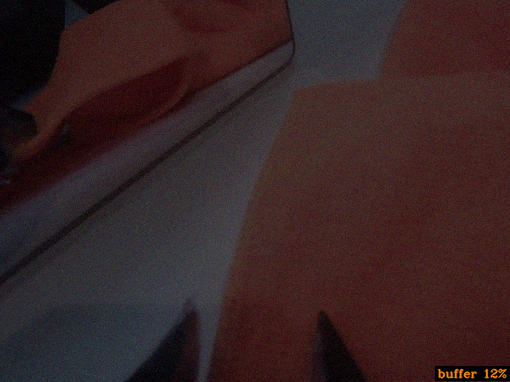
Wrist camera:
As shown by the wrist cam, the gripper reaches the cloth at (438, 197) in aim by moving up.
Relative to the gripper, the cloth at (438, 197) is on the right.
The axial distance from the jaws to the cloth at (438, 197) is 0.024m.
